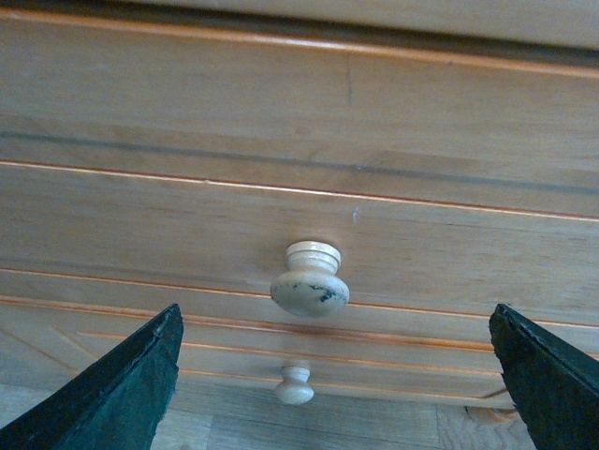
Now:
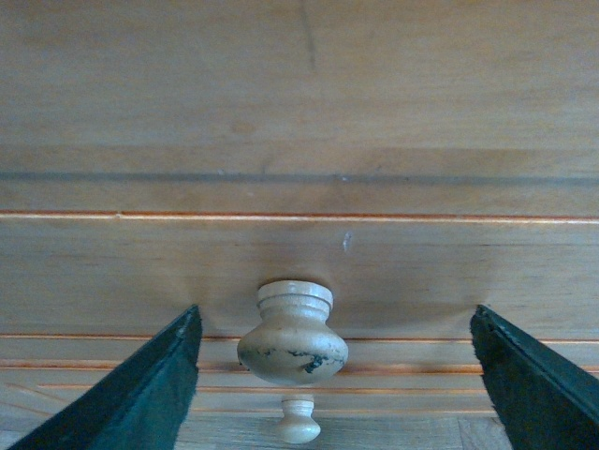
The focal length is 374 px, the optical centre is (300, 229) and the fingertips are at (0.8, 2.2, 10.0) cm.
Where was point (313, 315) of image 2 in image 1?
[326, 267]
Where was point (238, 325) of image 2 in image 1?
[264, 280]
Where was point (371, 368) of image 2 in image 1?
[362, 335]
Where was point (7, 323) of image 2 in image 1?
[85, 265]
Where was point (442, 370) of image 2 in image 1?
[421, 342]
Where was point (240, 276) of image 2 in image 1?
[277, 235]
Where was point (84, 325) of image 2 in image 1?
[145, 271]
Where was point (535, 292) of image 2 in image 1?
[488, 267]
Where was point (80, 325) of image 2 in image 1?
[141, 271]
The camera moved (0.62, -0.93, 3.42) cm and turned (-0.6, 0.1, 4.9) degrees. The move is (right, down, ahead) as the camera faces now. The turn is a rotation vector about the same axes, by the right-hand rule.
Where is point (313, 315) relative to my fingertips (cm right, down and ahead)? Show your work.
Same point in image 1: (326, 267)
Lens distortion: small
Corrected for the turn = (326, 267) rotated by (0.6, -0.1, -4.9) degrees = (328, 261)
Parallax in y = 261 - 315 = -54 px
Pixels from centre = 261 - 229 = 32 px
Depth = (focal length × move down - pixels from centre × move ahead) / parallax = (374 × (-0.93) - 32 × 3.42) / (-54) = (-347.82 - 109.44) / (-54) = -457.26 / (-54) = 8.5 cm
Right of the camera = (x - centre x) × depth / focal length = (313 - 300) × 8.5 / 374 = 0.3 cm
Down from the camera = (y - centre y) × depth / focal length = (315 - 229) × 8.5 / 374 = 2.0 cm
Offset = (right, down, depth) - fingertips = (0.3, 2.0, 8.5) - (0.8, 2.2, 10.0) = (-0.5, -0.2, -1.5) cm
Is that point where the fingertips would close? maybe
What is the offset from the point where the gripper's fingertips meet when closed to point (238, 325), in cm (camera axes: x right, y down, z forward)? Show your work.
Same point in image 1: (264, 280)
Lens distortion: small
Corrected for the turn = (264, 280) rotated by (0.6, -0.1, -4.9) degrees = (268, 279)
Parallax in y = 279 - 325 = -46 px
Pixels from centre = 279 - 229 = 50 px
Depth = (focal length × move down - pixels from centre × move ahead) / parallax = (374 × (-0.93) - 50 × 3.42) / (-46) = (-347.82 - 171) / (-46) = -518.82 / (-46) = 11.3 cm
Right of the camera = (x - centre x) × depth / focal length = (238 - 300) × 11.3 / 374 = -1.9 cm
Down from the camera = (y - centre y) × depth / focal length = (325 - 229) × 11.3 / 374 = 2.9 cm
Offset = (right, down, depth) - fingertips = (-1.9, 2.9, 11.3) - (0.8, 2.2, 10.0) = (-2.7, 0.7, 1.3) cm
Is that point where the fingertips would close? maybe
